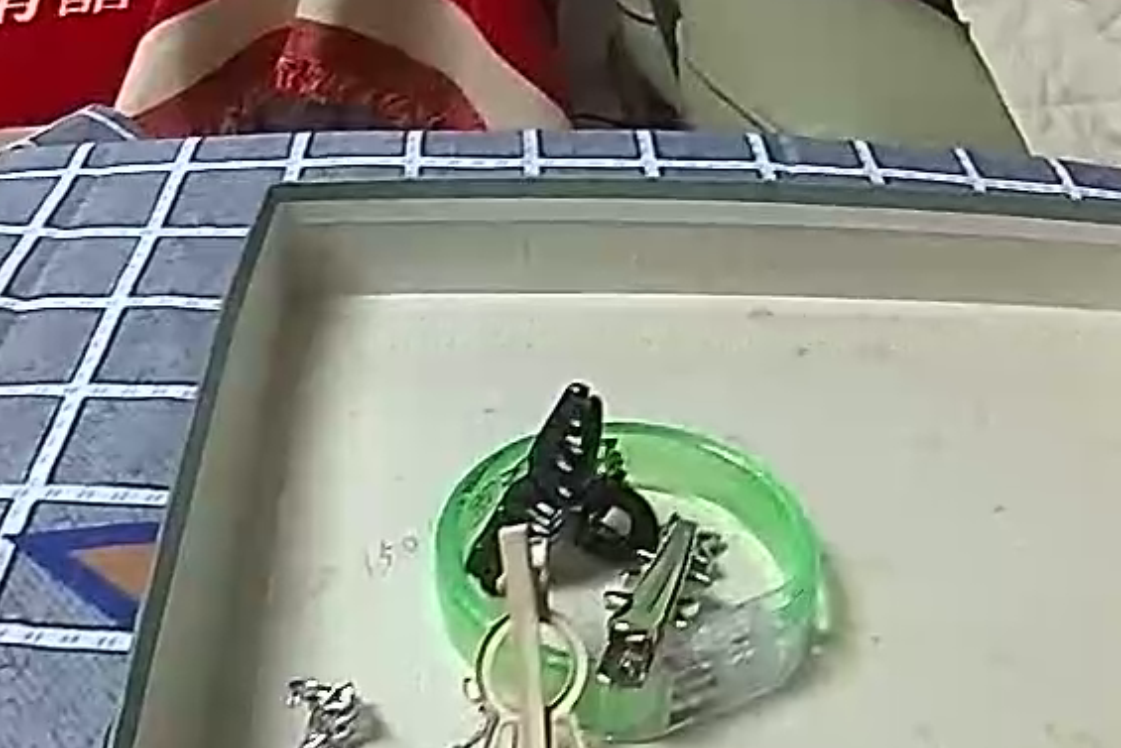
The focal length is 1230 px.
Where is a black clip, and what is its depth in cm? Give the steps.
Location: (572, 483)
Edge pixels: (516, 478), (647, 555)
Size in the image = √((647 − 516)² + (555 − 478)²) = 152 px
Actual size ≈ 3.0 cm
Distance = focal length × actual size ÷ size in the image = 1230 × 3.0 ÷ 152 = 24.3 cm
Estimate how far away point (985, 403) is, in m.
0.287
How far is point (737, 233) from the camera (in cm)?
31.7
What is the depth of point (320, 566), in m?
0.250
